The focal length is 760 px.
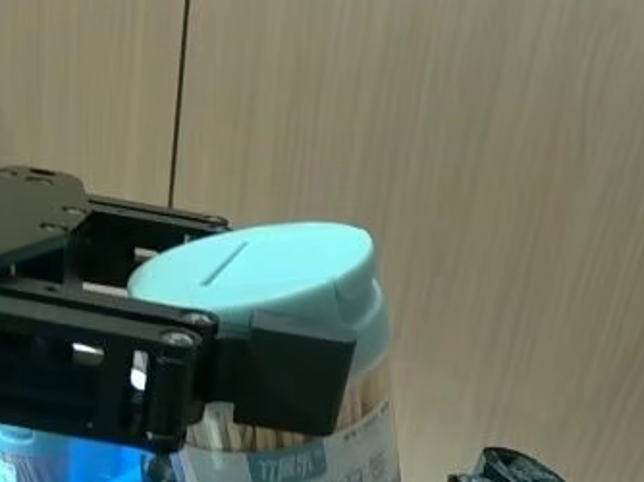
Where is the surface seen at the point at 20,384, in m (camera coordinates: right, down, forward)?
(-0.052, 0.025, 0.129)

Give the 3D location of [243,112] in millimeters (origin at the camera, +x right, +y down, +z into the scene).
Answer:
(-64, -104, 631)

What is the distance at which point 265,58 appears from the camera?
613 mm

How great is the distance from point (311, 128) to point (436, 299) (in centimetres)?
16.5

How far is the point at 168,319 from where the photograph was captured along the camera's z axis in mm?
131

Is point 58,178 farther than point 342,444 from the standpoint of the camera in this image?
Yes

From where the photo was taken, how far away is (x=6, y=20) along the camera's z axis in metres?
0.757

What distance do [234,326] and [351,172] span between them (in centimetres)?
46.9

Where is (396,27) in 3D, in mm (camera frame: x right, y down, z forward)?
(53, -150, 552)

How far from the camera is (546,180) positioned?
51.0cm

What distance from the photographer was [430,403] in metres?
0.582

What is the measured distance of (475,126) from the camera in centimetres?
53.1

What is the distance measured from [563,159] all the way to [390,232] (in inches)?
5.44

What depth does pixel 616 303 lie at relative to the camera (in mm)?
498

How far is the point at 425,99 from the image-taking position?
0.548 m

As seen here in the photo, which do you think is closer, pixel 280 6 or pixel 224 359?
pixel 224 359

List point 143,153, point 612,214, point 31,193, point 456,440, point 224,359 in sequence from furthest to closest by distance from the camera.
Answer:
point 143,153, point 456,440, point 612,214, point 31,193, point 224,359

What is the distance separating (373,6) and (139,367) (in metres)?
0.471

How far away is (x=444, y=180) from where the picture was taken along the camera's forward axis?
1.801ft

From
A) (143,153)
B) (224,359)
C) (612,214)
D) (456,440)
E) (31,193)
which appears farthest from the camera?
(143,153)

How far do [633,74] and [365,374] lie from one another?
1.321 ft

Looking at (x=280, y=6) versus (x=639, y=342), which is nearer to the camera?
(x=639, y=342)

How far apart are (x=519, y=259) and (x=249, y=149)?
0.239m
